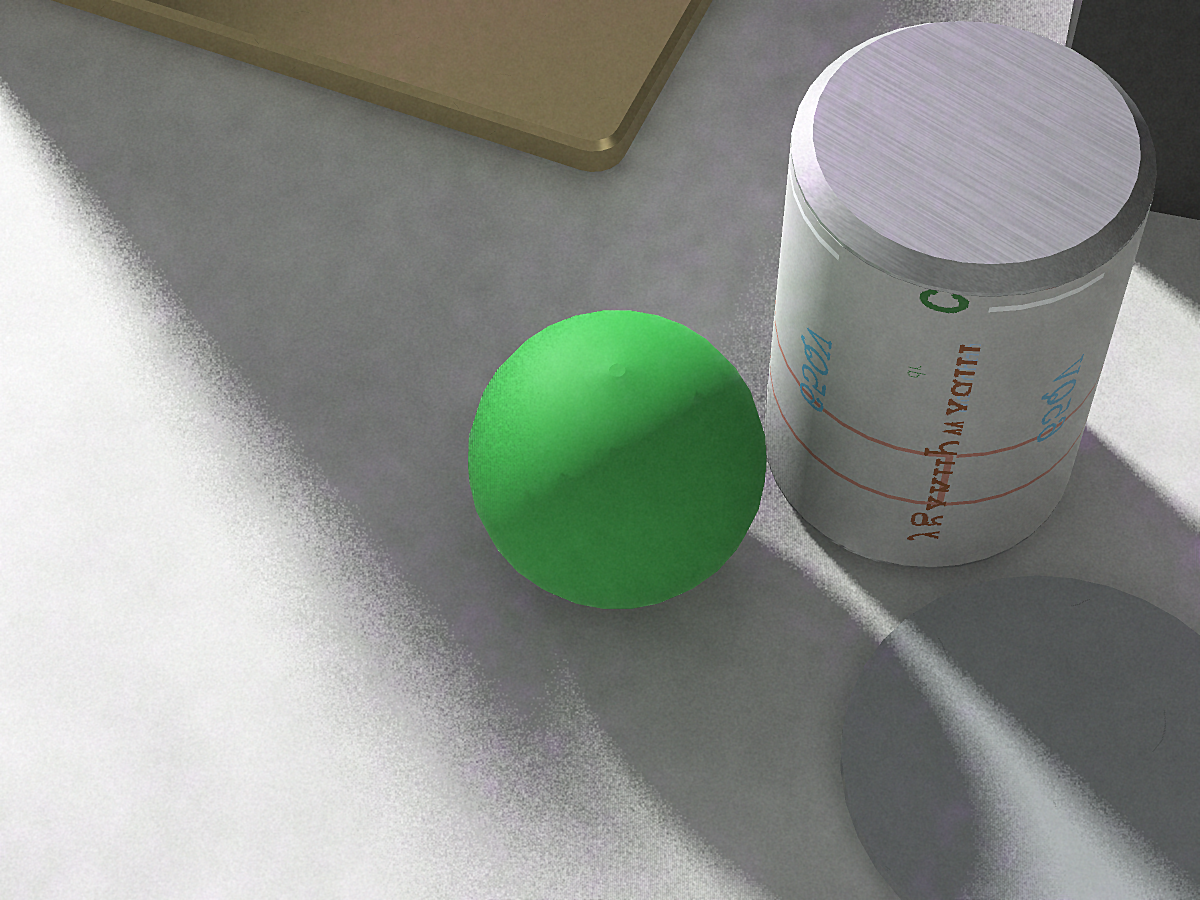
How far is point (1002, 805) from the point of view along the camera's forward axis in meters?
0.486

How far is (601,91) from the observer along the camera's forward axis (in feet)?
1.955

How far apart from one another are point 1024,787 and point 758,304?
147mm

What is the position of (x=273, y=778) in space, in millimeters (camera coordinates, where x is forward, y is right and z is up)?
(495, -72, -72)

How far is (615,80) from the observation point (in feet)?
1.962

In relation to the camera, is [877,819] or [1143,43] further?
[1143,43]

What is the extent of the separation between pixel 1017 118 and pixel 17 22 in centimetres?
30.6

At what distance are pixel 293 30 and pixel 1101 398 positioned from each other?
237 mm

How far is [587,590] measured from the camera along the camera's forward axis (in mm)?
486

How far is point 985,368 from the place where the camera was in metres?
0.457

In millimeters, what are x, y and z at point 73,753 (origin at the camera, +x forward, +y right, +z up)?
(499, -117, -67)

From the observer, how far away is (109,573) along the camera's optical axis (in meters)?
0.525

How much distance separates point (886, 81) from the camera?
0.463 m

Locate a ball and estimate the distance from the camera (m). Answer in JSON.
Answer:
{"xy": [617, 459], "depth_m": 0.469}

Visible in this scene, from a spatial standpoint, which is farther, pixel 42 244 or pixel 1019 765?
pixel 42 244

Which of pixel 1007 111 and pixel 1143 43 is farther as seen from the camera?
pixel 1143 43

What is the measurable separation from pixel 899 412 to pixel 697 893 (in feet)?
0.364

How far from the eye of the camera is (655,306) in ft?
1.869
